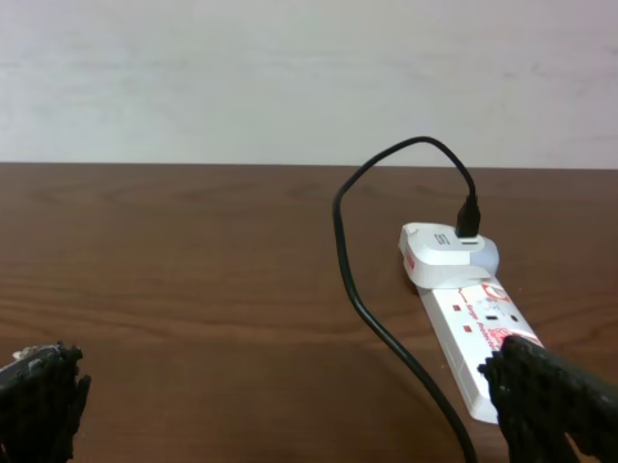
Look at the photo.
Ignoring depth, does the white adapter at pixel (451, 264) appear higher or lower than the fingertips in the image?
higher
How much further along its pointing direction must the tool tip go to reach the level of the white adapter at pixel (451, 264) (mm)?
217 mm
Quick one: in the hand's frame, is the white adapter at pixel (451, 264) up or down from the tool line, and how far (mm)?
90 mm down
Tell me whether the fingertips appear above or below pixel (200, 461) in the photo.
above
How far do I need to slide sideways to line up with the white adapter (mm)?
138 mm right
